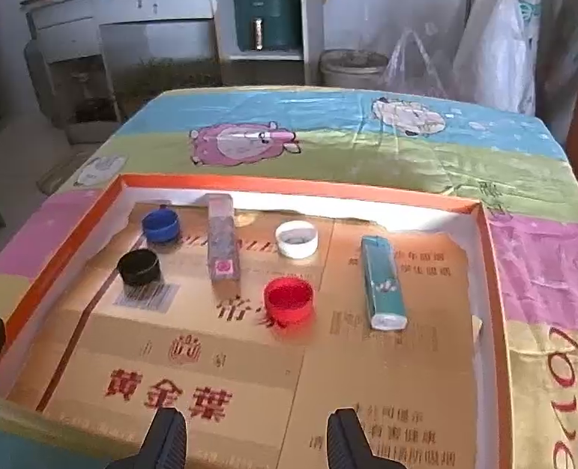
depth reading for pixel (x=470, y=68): 1.321 m
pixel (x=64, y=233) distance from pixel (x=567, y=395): 0.404 m
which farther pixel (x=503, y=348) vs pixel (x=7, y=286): pixel (x=7, y=286)
